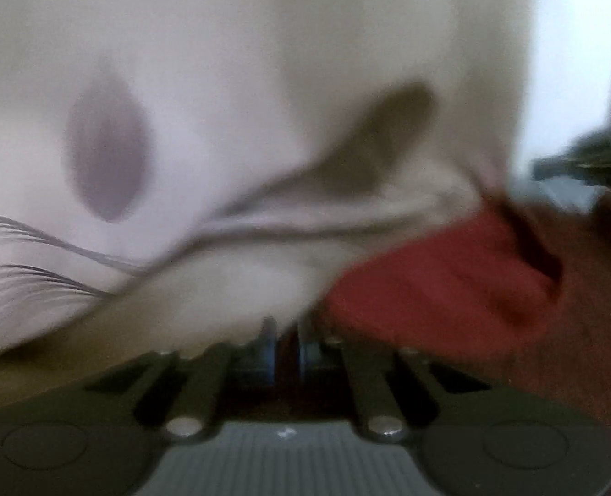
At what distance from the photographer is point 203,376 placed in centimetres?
7.5

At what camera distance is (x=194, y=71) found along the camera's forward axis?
0.185 meters

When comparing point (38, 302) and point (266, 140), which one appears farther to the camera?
point (266, 140)

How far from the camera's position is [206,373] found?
0.252 ft

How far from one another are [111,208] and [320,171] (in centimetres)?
14.5

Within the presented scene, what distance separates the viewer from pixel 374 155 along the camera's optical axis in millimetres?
257

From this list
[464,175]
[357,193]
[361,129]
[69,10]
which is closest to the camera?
[69,10]

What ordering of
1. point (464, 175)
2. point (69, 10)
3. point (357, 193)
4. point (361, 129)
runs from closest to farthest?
point (69, 10) → point (361, 129) → point (357, 193) → point (464, 175)

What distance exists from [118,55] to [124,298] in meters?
0.153

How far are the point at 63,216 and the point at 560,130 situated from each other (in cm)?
67.5

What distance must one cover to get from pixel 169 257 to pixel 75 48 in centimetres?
15.2

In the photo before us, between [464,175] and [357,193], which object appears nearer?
[357,193]

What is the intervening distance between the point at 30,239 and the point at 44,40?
0.126 m

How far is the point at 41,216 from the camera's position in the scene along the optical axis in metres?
0.161

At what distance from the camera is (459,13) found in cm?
25.1

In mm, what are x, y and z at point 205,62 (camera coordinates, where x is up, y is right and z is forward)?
(116, -61, 184)

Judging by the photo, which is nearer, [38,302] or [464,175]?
[38,302]

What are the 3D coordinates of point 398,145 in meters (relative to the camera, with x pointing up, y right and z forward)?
(0.082, 0.075, 0.260)

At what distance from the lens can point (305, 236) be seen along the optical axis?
0.809 feet

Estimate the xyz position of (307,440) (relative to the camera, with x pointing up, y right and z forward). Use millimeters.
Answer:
(-36, 1, 57)

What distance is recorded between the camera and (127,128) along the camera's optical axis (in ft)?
0.603

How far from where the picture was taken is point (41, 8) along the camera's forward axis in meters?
0.121

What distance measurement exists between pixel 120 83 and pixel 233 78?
0.242ft
